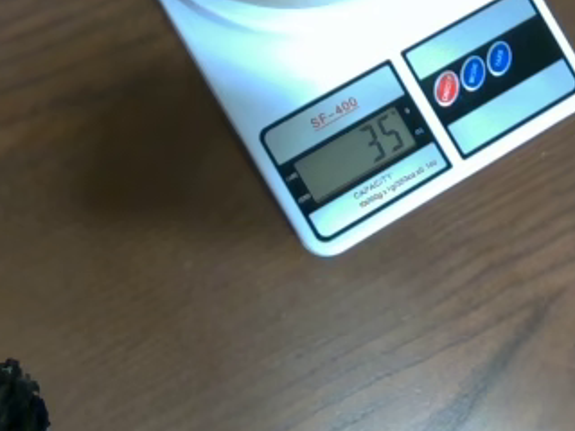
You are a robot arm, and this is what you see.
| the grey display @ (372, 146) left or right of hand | right |
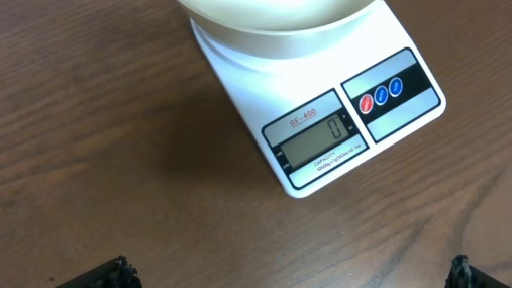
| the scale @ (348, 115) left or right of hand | right |
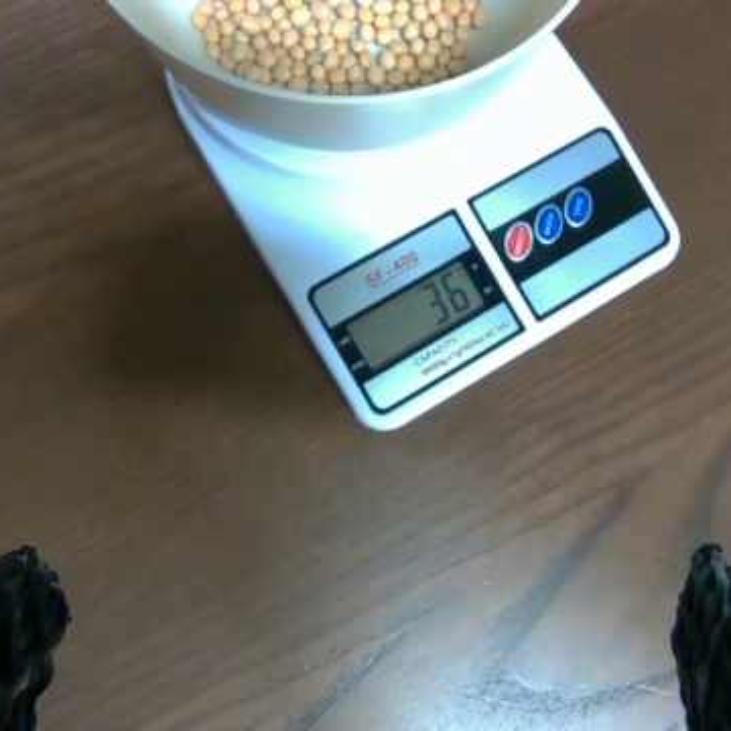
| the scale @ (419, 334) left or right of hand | right |
